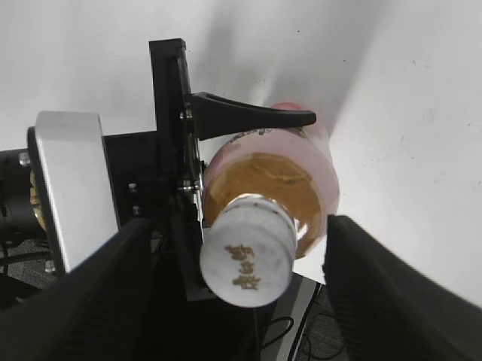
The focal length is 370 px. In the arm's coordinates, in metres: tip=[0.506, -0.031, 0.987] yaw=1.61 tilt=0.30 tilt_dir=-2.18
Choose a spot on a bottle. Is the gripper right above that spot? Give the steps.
Bottle: pixel (272, 191)
Where the gripper would land: (239, 244)
Error right in the image ≈ 0.007 m
Error up in the image ≈ 0.012 m
Image right, in the arm's axes = (cos(yaw), sin(yaw)) = (cos(1.61), sin(1.61)) = (-0.039, 0.999)
Image up, in the arm's axes = (-sin(yaw), cos(yaw)) = (-0.999, -0.039)
Move = error right × image right + error up × image up = 0.007 × (-0.039, 0.999) + 0.012 × (-0.999, -0.039) = (-0.012, 0.007) m
Goal = tip + move = (0.506, -0.031) + (-0.012, 0.007) = (0.494, -0.024) m
Length of the move = √((-0.012)² + 0.007²) = 0.014 m
Lined up (within 0.02 m)? 0.014 < 0.02, so yes
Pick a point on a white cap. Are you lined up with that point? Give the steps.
White cap: pixel (248, 251)
Where the gripper would land: (239, 244)
Error right in the image ≈ 0.005 m
Error up in the image ≈ 0.003 m
Image right, in the arm's axes = (cos(yaw), sin(yaw)) = (cos(1.61), sin(1.61)) = (-0.039, 0.999)
Image up, in the arm's axes = (-sin(yaw), cos(yaw)) = (-0.999, -0.039)
Move = error right × image right + error up × image up = 0.005 × (-0.039, 0.999) + 0.003 × (-0.999, -0.039) = (-0.003, 0.005) m
Goal = tip + move = (0.506, -0.031) + (-0.003, 0.005) = (0.503, -0.026) m
Length of the move = √((-0.003)² + 0.005²) = 0.006 m
Lined up (within 0.02 m)? 0.006 < 0.02, so yes
